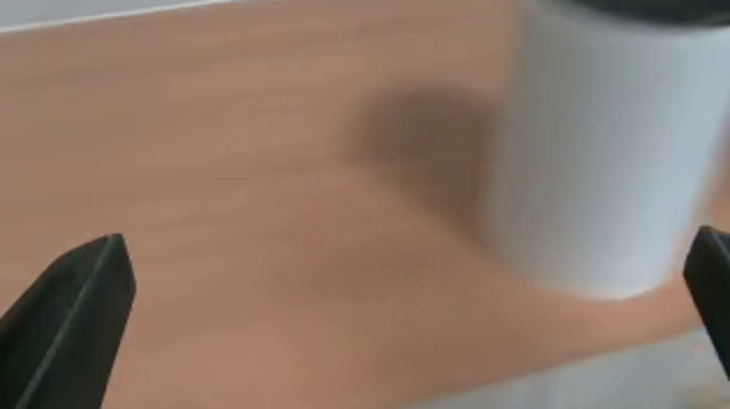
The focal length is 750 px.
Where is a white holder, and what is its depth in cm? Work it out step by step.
Location: (627, 119)
Endpoints: (514, 68), (721, 155)
Span in the image = √((721 - 514)² + (155 - 68)²) = 225 px
Actual span ≈ 13.3 cm
Distance from the camera = focal length × actual span / span in the image = 750 × 13.3 / 225 = 44.3 cm
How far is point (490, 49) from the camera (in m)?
0.772
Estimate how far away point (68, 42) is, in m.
0.785
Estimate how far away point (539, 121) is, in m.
0.442
